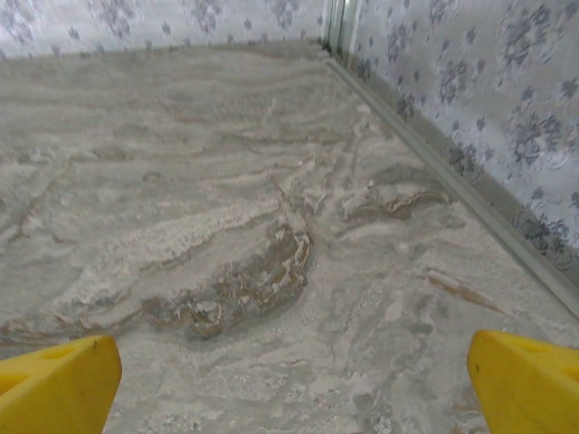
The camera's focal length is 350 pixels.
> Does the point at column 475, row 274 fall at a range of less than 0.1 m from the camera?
nope
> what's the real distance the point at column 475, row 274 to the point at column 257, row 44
0.431 m
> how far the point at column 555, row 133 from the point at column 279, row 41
0.397 m
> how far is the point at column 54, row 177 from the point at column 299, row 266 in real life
0.210 m
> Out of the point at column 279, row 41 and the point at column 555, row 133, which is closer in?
the point at column 555, row 133
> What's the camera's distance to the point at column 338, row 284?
0.224 m
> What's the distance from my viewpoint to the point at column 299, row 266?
0.232 m
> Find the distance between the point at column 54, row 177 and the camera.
0.280 m
